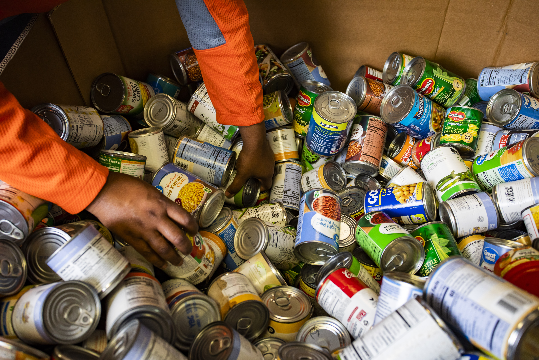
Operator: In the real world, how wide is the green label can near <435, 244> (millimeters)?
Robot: 71 millimeters.
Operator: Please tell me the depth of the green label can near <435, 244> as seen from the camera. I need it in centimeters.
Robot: 56.0 centimeters.
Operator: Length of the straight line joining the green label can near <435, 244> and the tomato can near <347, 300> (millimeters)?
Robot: 166 millimeters.
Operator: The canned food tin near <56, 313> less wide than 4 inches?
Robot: Yes.
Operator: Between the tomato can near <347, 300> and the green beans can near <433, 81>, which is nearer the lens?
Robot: The tomato can.
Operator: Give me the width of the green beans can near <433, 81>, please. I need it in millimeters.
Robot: 64 millimeters.
